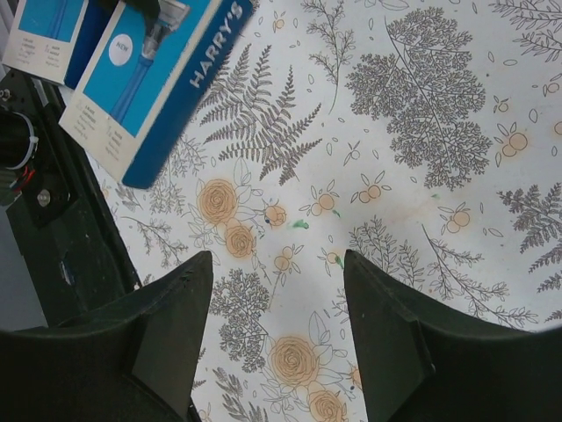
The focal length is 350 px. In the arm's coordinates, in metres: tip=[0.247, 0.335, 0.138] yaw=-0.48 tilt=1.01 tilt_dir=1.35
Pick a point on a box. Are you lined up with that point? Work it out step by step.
Box: pixel (147, 76)
Going straight down, the gripper lands at: (340, 253)
Error right in the image ≈ -0.157 m
Error up in the image ≈ 0.150 m
Image right, in the arm's axes = (cos(yaw), sin(yaw)) = (cos(-0.48), sin(-0.48)) = (0.887, -0.462)
Image up, in the arm's axes = (-sin(yaw), cos(yaw)) = (0.462, 0.887)
Move = error right × image right + error up × image up = -0.157 × (0.887, -0.462) + 0.150 × (0.462, 0.887) = (-0.070, 0.206) m
Goal = tip + move = (0.247, 0.335) + (-0.070, 0.206) = (0.177, 0.541) m
Distance to move = √((-0.070)² + 0.206²) = 0.218 m
Lined up (within 0.02 m)? 0.218 ≥ 0.02, so no
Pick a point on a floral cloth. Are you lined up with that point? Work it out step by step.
Floral cloth: pixel (389, 129)
Going straight down, the gripper lands at: (340, 253)
Error right in the image ≈ 0.039 m
Error up in the image ≈ 0.090 m
Image right, in the arm's axes = (cos(yaw), sin(yaw)) = (cos(-0.48), sin(-0.48)) = (0.887, -0.462)
Image up, in the arm's axes = (-sin(yaw), cos(yaw)) = (0.462, 0.887)
Move = error right × image right + error up × image up = 0.039 × (0.887, -0.462) + 0.090 × (0.462, 0.887) = (0.076, 0.062) m
Goal = tip + move = (0.247, 0.335) + (0.076, 0.062) = (0.323, 0.397) m
Distance to move = √(0.076² + 0.062²) = 0.098 m
Lined up (within 0.02 m)? 0.098 ≥ 0.02, so no
